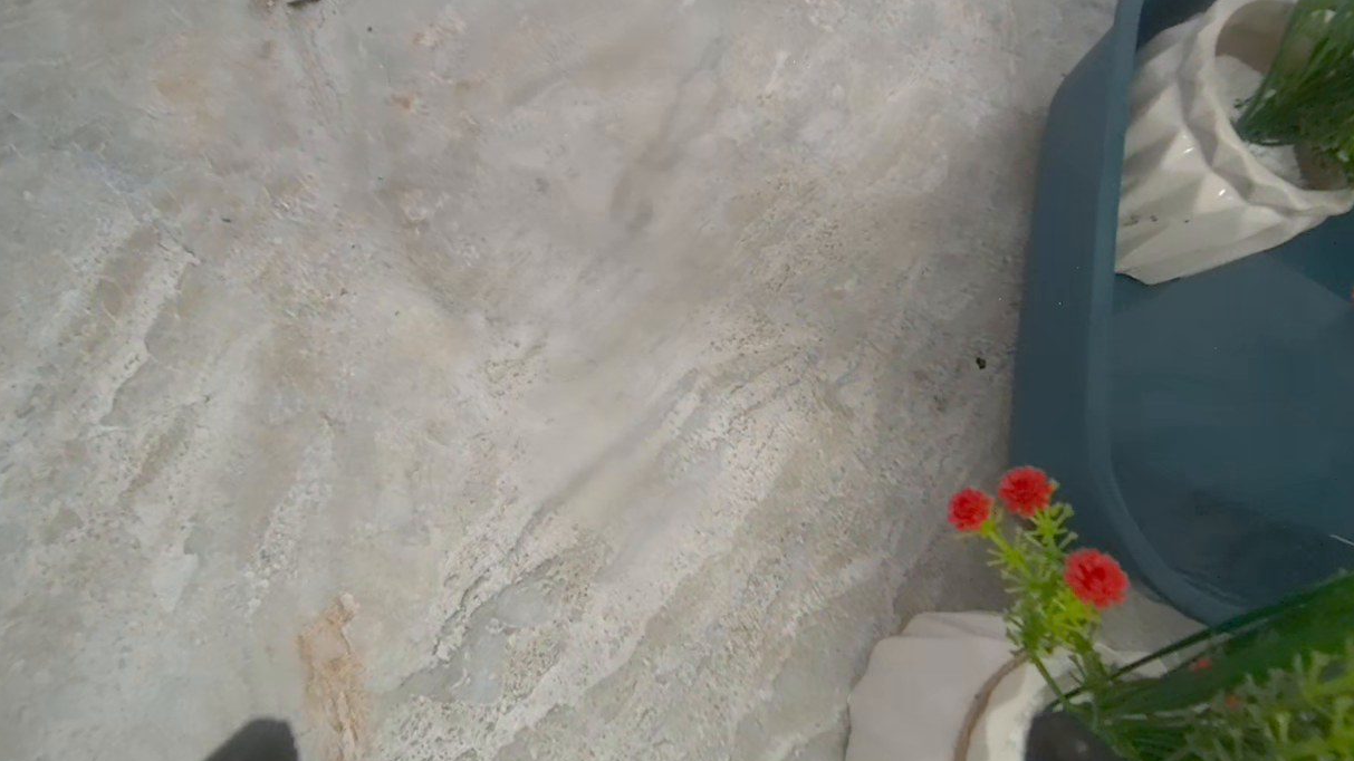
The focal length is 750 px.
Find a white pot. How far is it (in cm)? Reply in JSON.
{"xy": [1216, 201], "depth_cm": 27.8}
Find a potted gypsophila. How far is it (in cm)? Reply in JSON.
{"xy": [1297, 721], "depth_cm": 13.4}
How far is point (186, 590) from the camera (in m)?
0.245
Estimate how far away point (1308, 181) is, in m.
0.279
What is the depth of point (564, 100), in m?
0.314
